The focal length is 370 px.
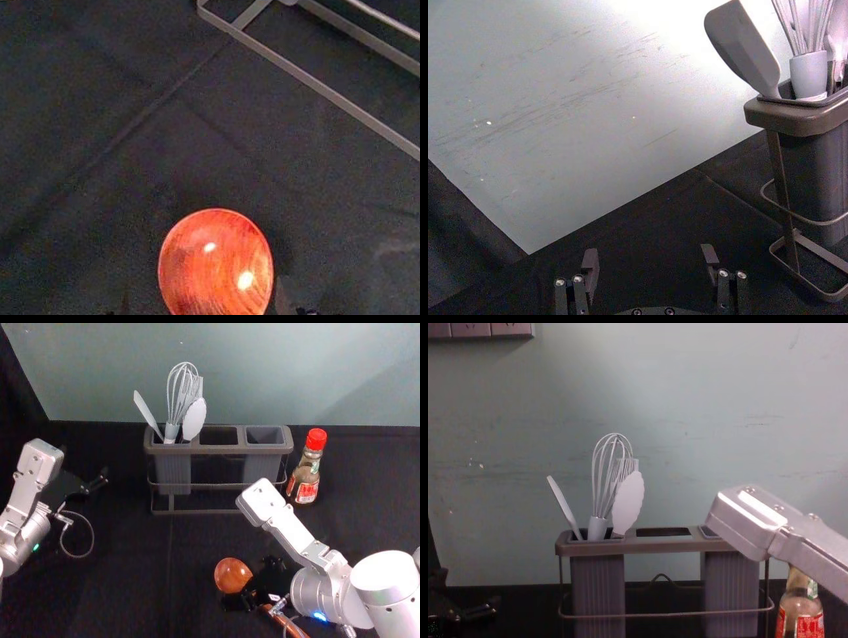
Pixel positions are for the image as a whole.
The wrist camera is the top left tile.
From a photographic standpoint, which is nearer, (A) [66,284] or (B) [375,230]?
(A) [66,284]

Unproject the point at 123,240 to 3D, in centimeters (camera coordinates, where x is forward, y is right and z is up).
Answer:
(22.6, -5.4, -5.1)

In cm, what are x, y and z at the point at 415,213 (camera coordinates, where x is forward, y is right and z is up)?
(24.6, 12.9, -3.5)

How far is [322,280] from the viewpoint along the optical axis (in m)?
0.226

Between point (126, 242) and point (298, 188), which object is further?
point (298, 188)

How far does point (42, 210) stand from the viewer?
0.751 ft

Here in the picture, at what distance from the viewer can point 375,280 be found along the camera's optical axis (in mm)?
229

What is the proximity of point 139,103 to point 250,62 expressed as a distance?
0.089 m

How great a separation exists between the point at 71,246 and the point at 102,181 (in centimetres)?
4.5

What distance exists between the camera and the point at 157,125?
0.257m

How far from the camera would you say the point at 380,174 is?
25.4 centimetres

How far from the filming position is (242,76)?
0.276m

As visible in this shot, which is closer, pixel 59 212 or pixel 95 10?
pixel 59 212

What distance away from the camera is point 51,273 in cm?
21.4

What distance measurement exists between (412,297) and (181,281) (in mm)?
136

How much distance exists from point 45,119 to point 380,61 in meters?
0.250

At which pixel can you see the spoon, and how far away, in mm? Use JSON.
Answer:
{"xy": [215, 275], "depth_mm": 199}

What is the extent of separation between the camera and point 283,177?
24.9cm
